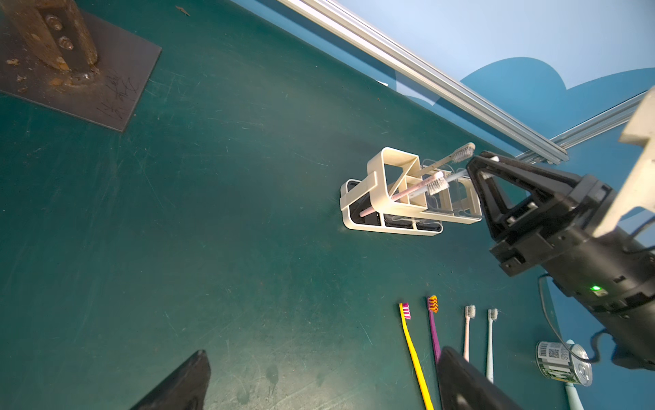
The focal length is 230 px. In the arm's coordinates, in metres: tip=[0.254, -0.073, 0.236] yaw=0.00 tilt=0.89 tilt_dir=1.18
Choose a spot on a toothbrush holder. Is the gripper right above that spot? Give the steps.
Toothbrush holder: pixel (375, 171)
Spot straight below the gripper: (245, 323)
Error right in the image ≈ 0.138 m
Error up in the image ≈ 0.181 m
Image right, in the arm's axes = (cos(yaw), sin(yaw)) = (cos(0.00), sin(0.00)) = (1.000, 0.000)
Image up, in the arm's axes = (-sin(yaw), cos(yaw)) = (0.000, 1.000)
Move = error right * image right + error up * image up = 0.138 * (1.000, 0.000) + 0.181 * (0.000, 1.000) = (0.138, 0.181) m
Target = tip + move = (0.254, -0.073) + (0.138, 0.181) = (0.392, 0.108) m
Length of the move = sqrt(0.138^2 + 0.181^2) = 0.228 m
Lined up (within 0.02 m)? 0.228 >= 0.02, so no
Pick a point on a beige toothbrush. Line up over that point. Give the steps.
Beige toothbrush: pixel (461, 153)
Spot straight below the gripper: (245, 323)
Error right in the image ≈ 0.197 m
Error up in the image ≈ 0.172 m
Image right, in the arm's axes = (cos(yaw), sin(yaw)) = (cos(0.00), sin(0.00)) = (1.000, 0.000)
Image up, in the arm's axes = (-sin(yaw), cos(yaw)) = (0.000, 1.000)
Move = error right * image right + error up * image up = 0.197 * (1.000, 0.000) + 0.172 * (0.000, 1.000) = (0.197, 0.172) m
Target = tip + move = (0.254, -0.073) + (0.197, 0.172) = (0.451, 0.099) m
Length of the move = sqrt(0.197^2 + 0.172^2) = 0.262 m
Lined up before moving (within 0.02 m)? 0.262 >= 0.02, so no
